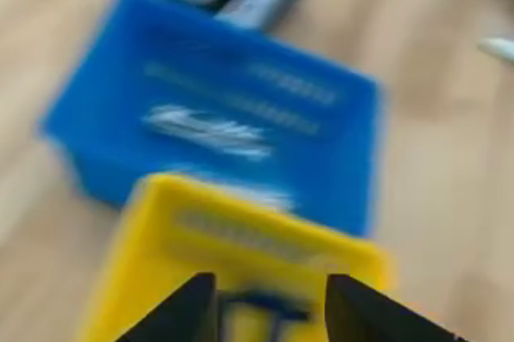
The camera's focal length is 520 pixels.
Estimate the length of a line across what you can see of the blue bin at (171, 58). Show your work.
Actual size ≈ 15.0 cm
Edge pixels: (73, 75), (370, 191)
Size in pixels = √((370 - 73)² + (191 - 75)²) = 319 px
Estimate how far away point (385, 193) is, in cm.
32.6
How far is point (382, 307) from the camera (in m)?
0.09
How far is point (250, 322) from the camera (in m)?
0.26
